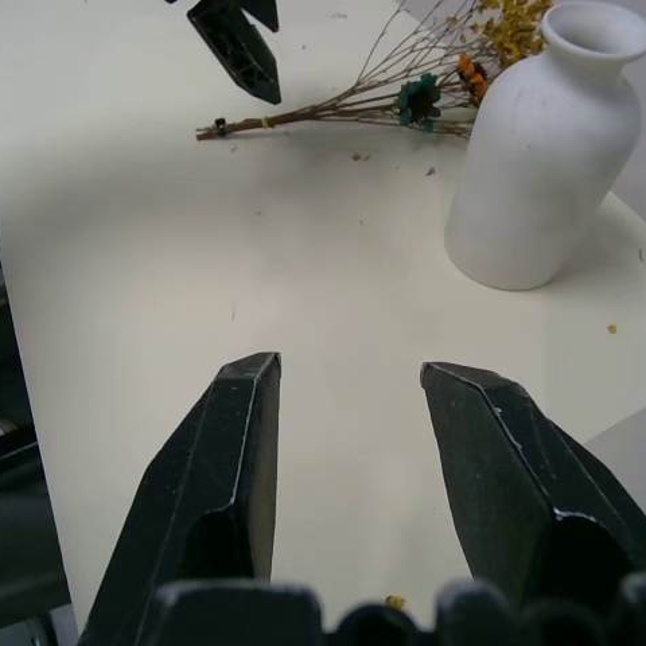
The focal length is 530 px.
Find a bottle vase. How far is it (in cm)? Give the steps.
Pixel: (543, 150)
Edge pixels: (477, 111), (618, 175)
Apparent size = √((618 - 477)² + (175 - 111)²) = 155 px
Actual size ≈ 7.6 cm
Depth = focal length × actual size / apparent size = 530 × 7.6 / 155 = 26.0 cm
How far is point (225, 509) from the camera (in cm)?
5.9
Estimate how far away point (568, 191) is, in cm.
26.1
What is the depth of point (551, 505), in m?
0.061
